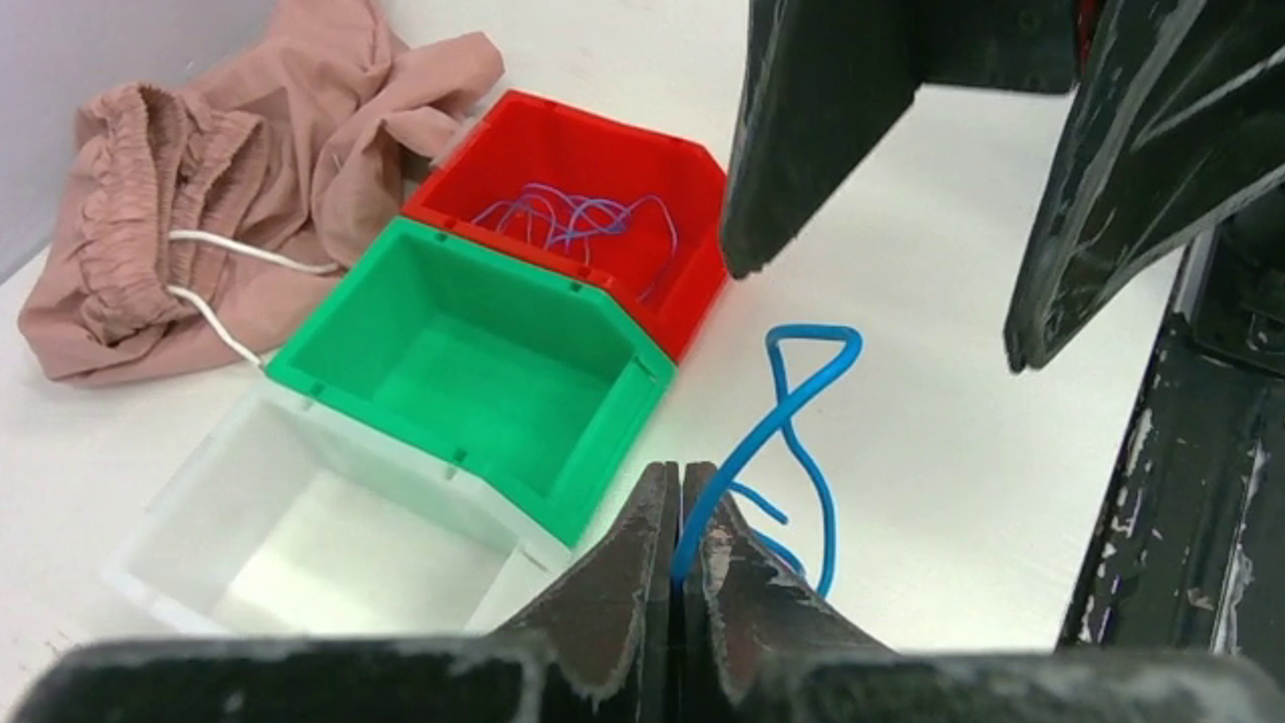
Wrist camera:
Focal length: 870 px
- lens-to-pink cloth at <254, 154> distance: 0.58 m.
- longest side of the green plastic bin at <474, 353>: 0.18 m.
